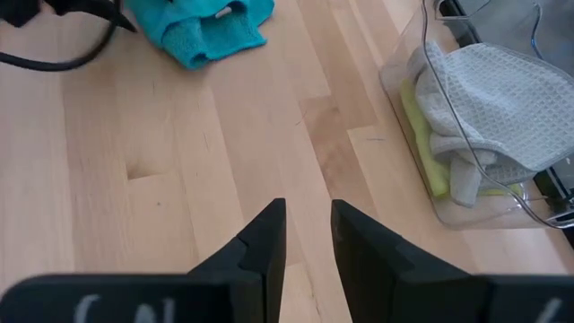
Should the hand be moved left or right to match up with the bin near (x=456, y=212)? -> right
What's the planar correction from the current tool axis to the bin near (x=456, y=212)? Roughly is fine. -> right by 18 cm / down by 11 cm
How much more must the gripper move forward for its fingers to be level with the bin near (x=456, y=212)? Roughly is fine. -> 19 cm
